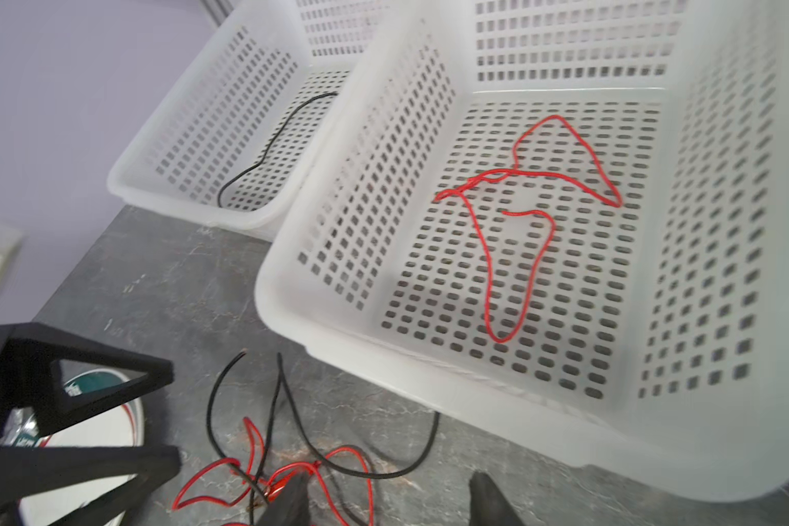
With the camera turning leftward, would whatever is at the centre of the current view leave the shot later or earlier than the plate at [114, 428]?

earlier

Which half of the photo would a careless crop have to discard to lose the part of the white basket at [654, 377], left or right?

right

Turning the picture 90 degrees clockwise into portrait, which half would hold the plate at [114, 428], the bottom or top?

top

